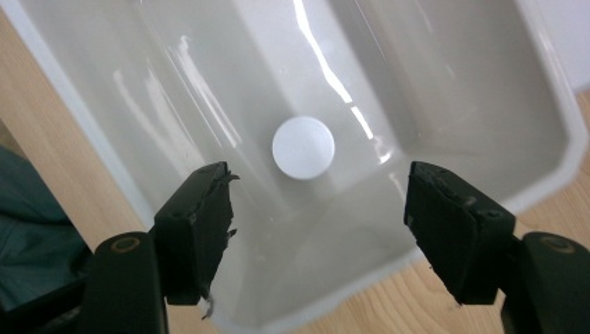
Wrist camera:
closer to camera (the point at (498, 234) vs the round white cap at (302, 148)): point at (498, 234)
